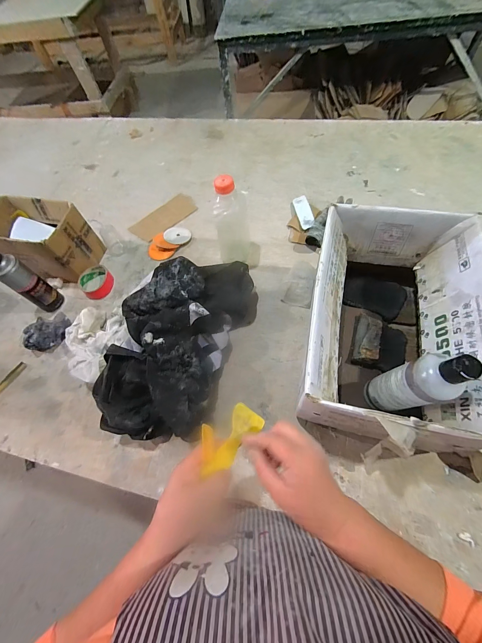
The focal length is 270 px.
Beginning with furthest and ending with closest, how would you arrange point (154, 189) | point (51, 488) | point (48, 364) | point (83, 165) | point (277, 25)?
point (277, 25) > point (51, 488) > point (83, 165) > point (154, 189) > point (48, 364)

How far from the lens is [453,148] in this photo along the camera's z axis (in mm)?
817

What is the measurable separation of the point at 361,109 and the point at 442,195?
1.438 meters

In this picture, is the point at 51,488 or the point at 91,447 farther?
the point at 51,488

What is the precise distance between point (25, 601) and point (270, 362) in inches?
56.47

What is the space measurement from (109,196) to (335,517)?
1.028 m

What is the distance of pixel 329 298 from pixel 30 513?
5.042ft

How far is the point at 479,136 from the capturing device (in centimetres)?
81.7

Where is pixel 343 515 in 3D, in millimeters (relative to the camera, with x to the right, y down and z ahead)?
(112, 213, 298)

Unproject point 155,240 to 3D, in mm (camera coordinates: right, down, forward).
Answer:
(-241, -226, 765)

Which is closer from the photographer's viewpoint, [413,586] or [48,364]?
[413,586]

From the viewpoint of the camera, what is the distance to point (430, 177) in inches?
29.93

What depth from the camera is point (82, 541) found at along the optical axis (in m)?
1.137

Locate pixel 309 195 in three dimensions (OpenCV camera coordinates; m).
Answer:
(0.200, -0.369, 0.799)

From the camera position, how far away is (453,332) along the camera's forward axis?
429mm

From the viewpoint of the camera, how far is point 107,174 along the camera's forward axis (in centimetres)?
94.9

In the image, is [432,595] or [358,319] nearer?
[432,595]

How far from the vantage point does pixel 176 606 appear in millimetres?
208

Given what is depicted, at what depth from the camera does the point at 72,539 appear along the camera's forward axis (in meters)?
1.142

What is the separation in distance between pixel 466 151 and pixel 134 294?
3.356ft

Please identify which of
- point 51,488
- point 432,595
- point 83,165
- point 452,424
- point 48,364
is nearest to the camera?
point 432,595

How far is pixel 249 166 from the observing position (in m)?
0.878

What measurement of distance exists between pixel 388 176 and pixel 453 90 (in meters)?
1.365
